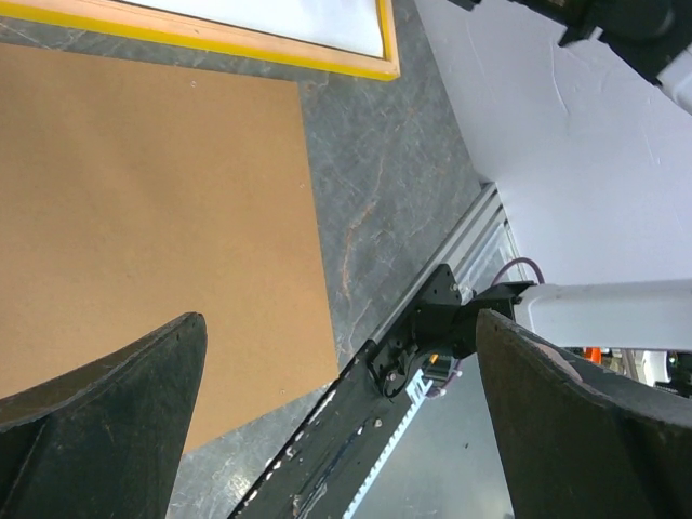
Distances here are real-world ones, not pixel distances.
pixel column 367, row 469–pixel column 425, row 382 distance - 14 cm.
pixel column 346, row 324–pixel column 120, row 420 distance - 42 cm.
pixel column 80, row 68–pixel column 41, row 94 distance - 3 cm.
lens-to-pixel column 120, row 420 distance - 9 cm.
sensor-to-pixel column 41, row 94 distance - 30 cm.
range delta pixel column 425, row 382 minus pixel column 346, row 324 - 10 cm.
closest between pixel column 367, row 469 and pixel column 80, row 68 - Pixel column 80, row 68.
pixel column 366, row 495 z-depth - 52 cm.
